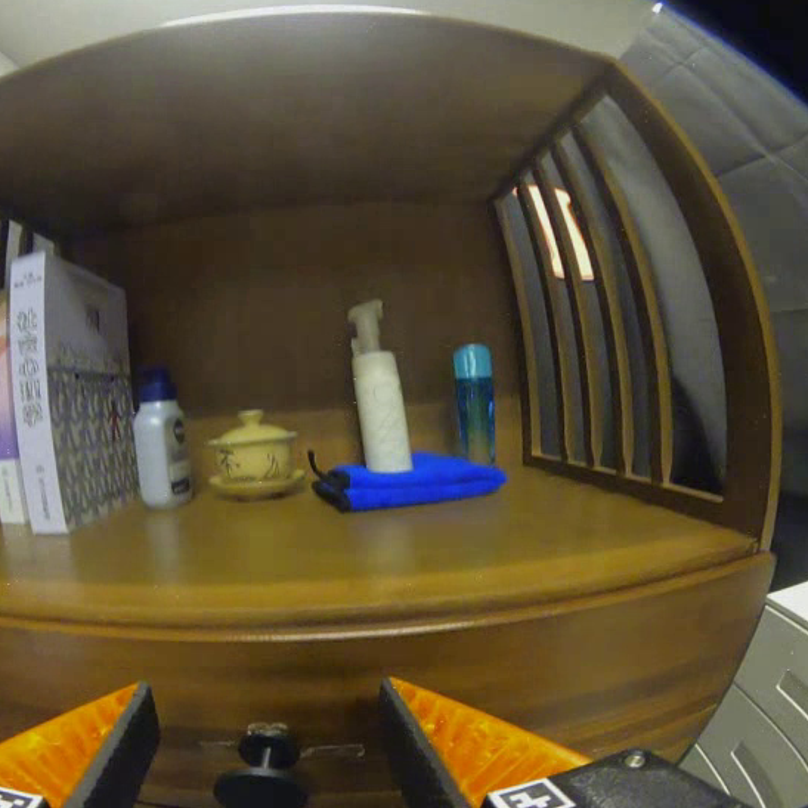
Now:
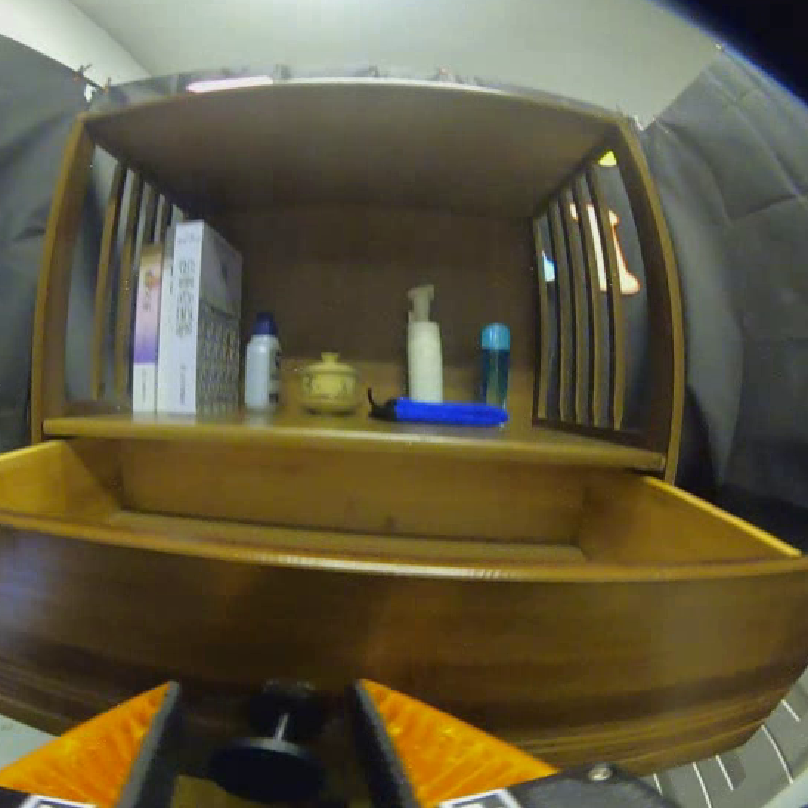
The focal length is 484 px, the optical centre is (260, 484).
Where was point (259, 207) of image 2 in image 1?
[143, 223]
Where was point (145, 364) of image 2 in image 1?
[4, 460]
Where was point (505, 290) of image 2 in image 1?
[474, 295]
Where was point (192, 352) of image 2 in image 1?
[48, 444]
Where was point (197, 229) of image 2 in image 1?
[37, 266]
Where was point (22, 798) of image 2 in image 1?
on the gripper
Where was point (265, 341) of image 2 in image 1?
[158, 410]
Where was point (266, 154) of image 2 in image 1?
[132, 148]
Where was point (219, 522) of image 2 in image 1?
hidden
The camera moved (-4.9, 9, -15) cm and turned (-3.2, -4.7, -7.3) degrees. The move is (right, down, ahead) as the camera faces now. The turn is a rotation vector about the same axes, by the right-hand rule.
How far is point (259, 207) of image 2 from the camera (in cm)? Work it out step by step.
Match in image 1: (143, 223)
Lens distortion: too large to triangulate
Depth: about 62.0 cm
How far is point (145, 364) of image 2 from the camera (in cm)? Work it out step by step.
Match in image 1: (4, 460)
Lens distortion: too large to triangulate
Depth: about 54.3 cm
